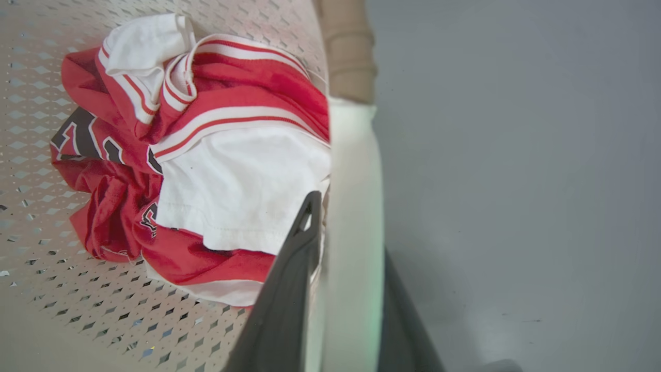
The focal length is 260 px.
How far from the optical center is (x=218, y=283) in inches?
8.21

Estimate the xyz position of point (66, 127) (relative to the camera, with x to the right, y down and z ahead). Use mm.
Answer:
(-236, -50, 221)

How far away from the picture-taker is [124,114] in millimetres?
202

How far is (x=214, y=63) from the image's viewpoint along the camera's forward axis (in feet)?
0.690

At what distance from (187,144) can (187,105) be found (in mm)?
35

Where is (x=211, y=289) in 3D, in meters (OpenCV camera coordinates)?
(-0.097, 0.089, 0.210)

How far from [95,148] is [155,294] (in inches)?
5.64

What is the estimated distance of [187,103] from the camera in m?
0.202

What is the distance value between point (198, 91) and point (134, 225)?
0.133 metres

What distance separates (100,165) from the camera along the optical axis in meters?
0.236

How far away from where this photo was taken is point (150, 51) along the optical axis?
0.195 metres

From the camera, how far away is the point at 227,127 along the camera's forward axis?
185 mm

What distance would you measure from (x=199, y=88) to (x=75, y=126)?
12.3cm

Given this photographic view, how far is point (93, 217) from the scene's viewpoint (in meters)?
0.230

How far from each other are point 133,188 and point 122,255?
2.60 inches

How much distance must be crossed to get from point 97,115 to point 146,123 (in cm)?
5.2

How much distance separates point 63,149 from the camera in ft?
0.737

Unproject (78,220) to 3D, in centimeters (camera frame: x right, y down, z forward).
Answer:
(-24.1, 3.7, 23.7)
